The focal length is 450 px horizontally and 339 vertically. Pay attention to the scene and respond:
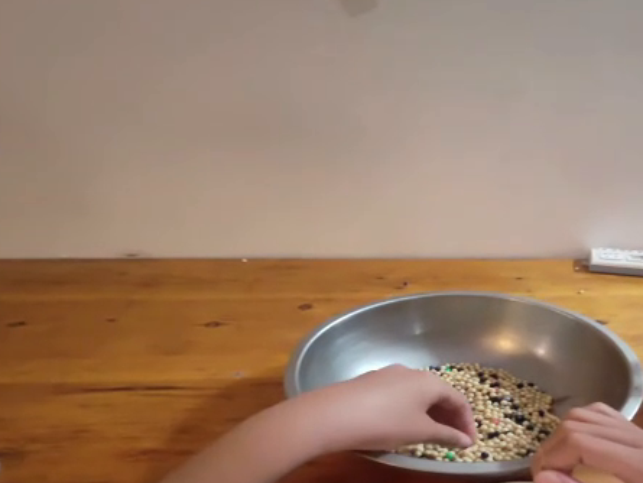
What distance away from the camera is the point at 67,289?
693 millimetres

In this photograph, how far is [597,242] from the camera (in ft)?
2.123

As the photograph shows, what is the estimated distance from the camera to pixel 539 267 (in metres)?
0.644

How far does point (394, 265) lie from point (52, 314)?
40.9 centimetres

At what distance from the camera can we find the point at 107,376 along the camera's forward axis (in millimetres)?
463

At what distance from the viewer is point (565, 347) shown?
0.317 metres

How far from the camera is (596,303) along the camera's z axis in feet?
1.677

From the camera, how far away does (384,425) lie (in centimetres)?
21.1

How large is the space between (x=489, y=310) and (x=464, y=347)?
0.049m

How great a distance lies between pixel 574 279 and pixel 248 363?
45.1 cm

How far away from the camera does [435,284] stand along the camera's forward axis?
60.7 cm

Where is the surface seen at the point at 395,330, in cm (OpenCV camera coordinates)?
(5.6, 9.4, 37.8)

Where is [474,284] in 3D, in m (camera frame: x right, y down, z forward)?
(0.198, 0.066, 0.599)

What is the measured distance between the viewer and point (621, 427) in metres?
0.171

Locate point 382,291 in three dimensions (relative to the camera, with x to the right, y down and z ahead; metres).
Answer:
(0.072, 0.079, 0.602)
